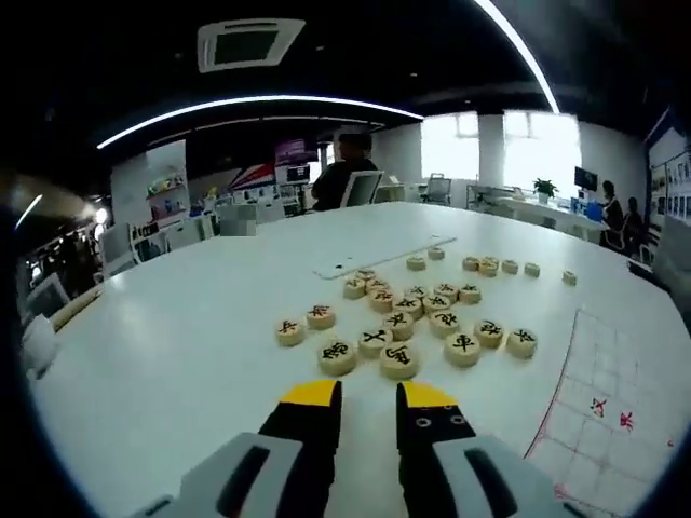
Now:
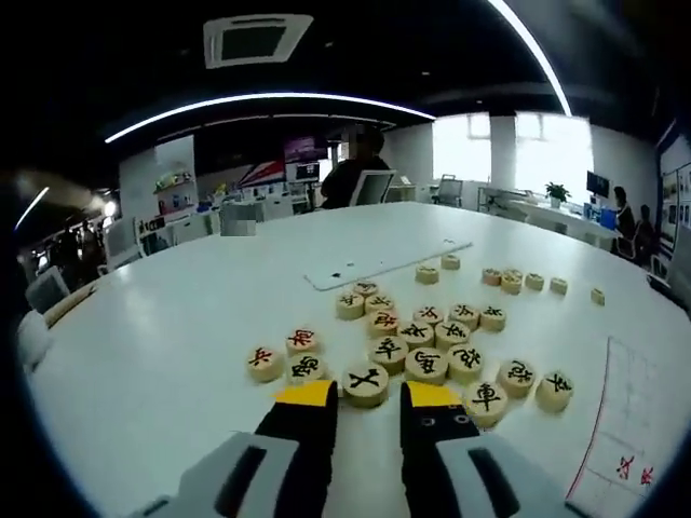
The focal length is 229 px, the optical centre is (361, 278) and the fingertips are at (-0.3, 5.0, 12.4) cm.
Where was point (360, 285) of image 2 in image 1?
[360, 272]
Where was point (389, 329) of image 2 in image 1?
[386, 302]
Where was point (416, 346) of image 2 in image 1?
[408, 313]
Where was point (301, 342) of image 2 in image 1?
[319, 314]
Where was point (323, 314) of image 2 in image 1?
[332, 295]
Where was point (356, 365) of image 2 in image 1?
[364, 326]
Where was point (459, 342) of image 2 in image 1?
[441, 308]
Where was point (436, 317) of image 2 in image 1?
[423, 293]
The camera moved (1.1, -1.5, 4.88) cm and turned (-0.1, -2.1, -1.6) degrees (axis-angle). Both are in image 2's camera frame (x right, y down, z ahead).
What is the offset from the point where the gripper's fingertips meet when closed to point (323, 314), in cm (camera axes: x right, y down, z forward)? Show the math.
Same point in image 1: (332, 295)
Lens distortion: small
Corrected for the turn = (332, 295) rotated by (0.1, 2.1, 1.6) degrees = (340, 294)
Shift in y = 294 - 314 = -20 px
Pixels from centre = 294 - 278 = 16 px
Depth = (focal length · move down - pixels from centre · move ahead) / shift = (229 · (-1.5) - 16 · 4.88) / (-20) = (-343.5 - 78.08) / (-20) = -421.58 / (-20) = 21.1 cm
Right of the camera = (x - centre x) · depth / focal length = (323 - 361) · 21.1 / 229 = -3.5 cm
Down from the camera = (y - centre y) · depth / focal length = (314 - 278) · 21.1 / 229 = 3.3 cm
Offset = (right, down, depth) - fingertips = (-3.5, 3.3, 21.1) - (-0.3, 5.0, 12.4) = (-3.2, -1.7, 8.7) cm
Between the fingers? no
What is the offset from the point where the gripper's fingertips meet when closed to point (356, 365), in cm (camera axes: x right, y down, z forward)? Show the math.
Same point in image 1: (364, 326)
Lens distortion: too large to triangulate
Estimated depth ≈ 13.0 cm
Right of the camera ≈ -0.3 cm
Down from the camera ≈ 5.2 cm
Offset = (right, down, depth) - fingertips = (-0.3, 5.2, 13.0) - (-0.3, 5.0, 12.4) = (0.0, 0.2, 0.6) cm
Between the fingers? maybe
